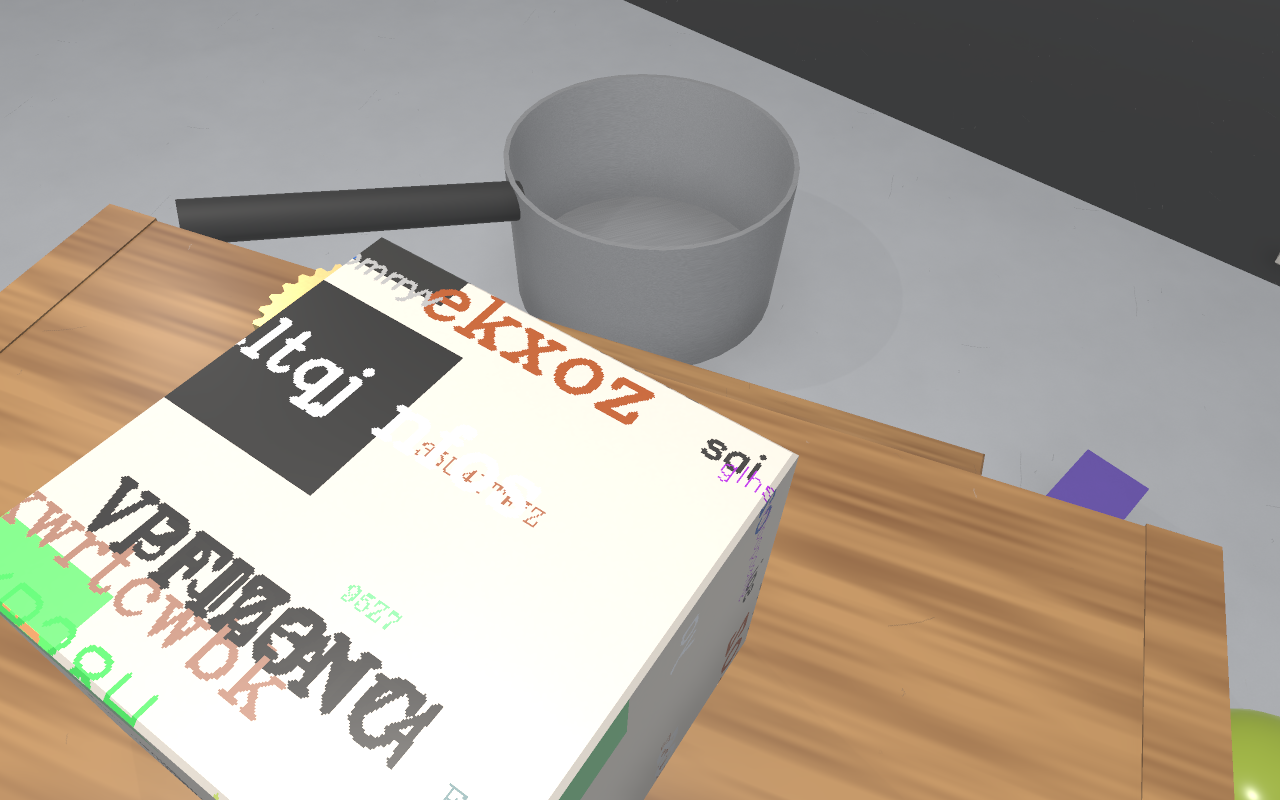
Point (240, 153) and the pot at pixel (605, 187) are 27 cm apart.
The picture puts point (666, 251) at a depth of 47 cm.
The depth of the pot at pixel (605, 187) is 63 cm.
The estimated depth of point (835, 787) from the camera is 16 cm.
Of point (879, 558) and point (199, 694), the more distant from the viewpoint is point (879, 558).
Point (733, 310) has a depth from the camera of 53 cm.
